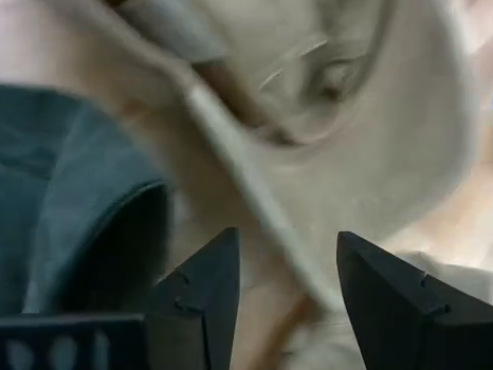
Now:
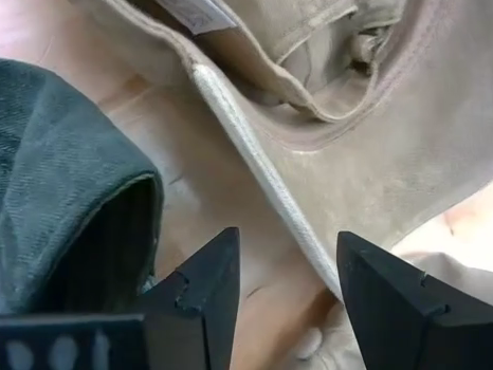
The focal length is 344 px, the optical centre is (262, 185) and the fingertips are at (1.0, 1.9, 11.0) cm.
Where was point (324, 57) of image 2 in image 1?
[298, 86]
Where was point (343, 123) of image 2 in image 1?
[319, 142]
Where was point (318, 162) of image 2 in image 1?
[299, 177]
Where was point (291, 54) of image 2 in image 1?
[268, 83]
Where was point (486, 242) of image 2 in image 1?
[460, 242]
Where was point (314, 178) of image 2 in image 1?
[296, 191]
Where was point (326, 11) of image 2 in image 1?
[297, 46]
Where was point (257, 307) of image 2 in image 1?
[249, 306]
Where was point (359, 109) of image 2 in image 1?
[332, 131]
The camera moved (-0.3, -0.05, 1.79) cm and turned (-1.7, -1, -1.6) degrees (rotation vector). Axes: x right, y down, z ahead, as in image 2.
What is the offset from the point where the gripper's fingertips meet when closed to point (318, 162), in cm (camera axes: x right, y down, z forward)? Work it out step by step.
Match in image 1: (299, 177)
Lens distortion: small, but the point shifts too little to triangulate reliably
Depth by eye ≈ 16.8 cm
Right of the camera = (x - centre x) * depth / focal length = (318 - 262) * 16.8 / 344 = 2.7 cm
Down from the camera = (y - centre y) * depth / focal length = (162 - 185) * 16.8 / 344 = -1.1 cm
Offset = (right, down, depth) - fingertips = (2.7, -1.1, 16.8) - (1.0, 1.9, 11.0) = (1.7, -3.0, 5.8) cm
Between the fingers? no
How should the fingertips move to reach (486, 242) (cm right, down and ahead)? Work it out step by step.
Match in image 1: (460, 242)
Lens distortion: small
With the camera's turn undone = (460, 242) rotated by (1.7, 1, 1.6) degrees = (466, 238)
Disparity in x = 466 - 486 = -20 px
Pixels from centre = 466 - 262 = 204 px
Depth = (focal length * move right - pixels from centre * move ahead) / disparity = (344 * (-0.3) - 204 * 1.79) / (-20) = (-103.2 - 365.16) / (-20) = -468.36 / (-20) = 23.4 cm
Right of the camera ≈ 15.4 cm
Down from the camera ≈ 4.0 cm
Offset = (right, down, depth) - fingertips = (15.4, 4.0, 23.4) - (1.0, 1.9, 11.0) = (14.4, 2.1, 12.4) cm
Between the fingers? no
